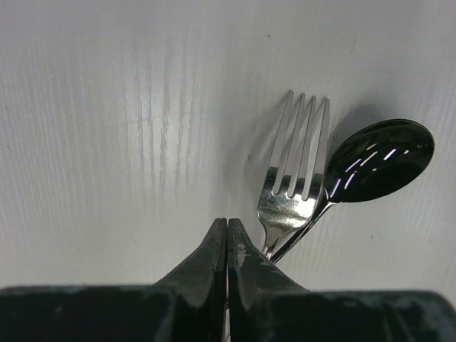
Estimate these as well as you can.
In which direction, rightward or leftward from the camera, would a sideways sweep of the silver fork @ (292, 185) bring it into contact with the spoon @ (380, 158)?
Rightward.
If the silver fork @ (292, 185) were knocked directly away from the spoon @ (380, 158), would it slide toward the left or right edge of the picture?
Left.
